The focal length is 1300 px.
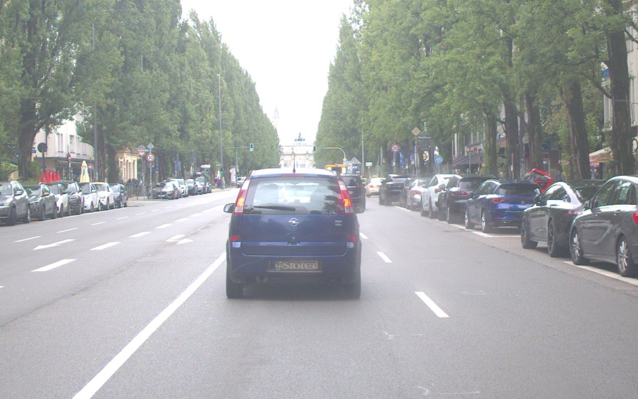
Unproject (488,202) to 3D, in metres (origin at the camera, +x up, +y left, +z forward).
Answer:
(-0.08, -4.70, 36.04)

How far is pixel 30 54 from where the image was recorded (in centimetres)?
6146

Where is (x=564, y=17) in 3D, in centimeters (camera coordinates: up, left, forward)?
(512, -698, 3687)

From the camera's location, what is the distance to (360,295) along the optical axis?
15335mm

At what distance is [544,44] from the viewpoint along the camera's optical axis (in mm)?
41478

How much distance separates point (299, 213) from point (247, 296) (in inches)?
46.5

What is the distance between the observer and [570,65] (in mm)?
42946

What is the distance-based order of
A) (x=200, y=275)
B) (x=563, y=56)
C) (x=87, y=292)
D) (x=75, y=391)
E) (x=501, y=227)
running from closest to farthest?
(x=75, y=391), (x=87, y=292), (x=200, y=275), (x=501, y=227), (x=563, y=56)

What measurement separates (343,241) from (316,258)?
1.19 feet

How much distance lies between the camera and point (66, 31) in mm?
75735

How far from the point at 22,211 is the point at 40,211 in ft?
10.9

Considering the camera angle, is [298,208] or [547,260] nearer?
[298,208]

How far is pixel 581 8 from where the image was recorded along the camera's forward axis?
124ft

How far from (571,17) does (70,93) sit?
44.2 metres

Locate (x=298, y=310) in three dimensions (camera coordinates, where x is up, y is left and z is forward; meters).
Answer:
(-1.28, 0.24, 14.99)

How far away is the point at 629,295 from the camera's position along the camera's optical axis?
663 inches

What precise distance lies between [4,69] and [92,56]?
14.9 meters

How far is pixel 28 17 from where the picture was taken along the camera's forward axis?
67.2 meters

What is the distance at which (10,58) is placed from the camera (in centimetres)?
6116

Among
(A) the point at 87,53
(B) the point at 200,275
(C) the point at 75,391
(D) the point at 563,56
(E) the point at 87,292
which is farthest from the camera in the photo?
(A) the point at 87,53

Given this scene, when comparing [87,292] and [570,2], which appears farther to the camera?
[570,2]

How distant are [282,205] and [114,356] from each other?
4601 mm

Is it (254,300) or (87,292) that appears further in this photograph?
(87,292)
